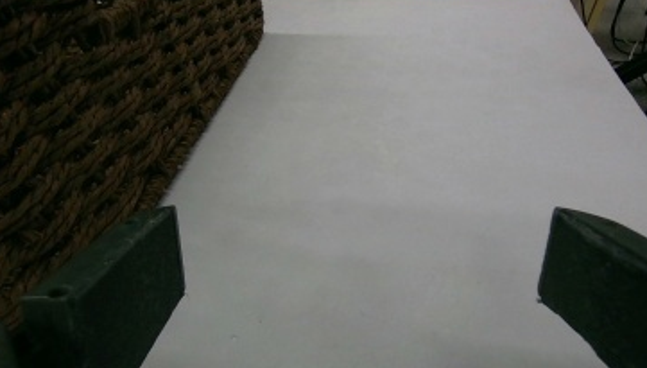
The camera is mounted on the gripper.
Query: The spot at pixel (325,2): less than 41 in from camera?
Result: Yes.
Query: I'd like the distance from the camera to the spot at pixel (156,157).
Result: 8.7 in.
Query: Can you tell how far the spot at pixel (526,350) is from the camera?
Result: 6.0 in.
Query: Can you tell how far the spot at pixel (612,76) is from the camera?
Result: 11.7 in.
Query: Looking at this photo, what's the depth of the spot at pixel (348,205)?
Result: 8.5 in.
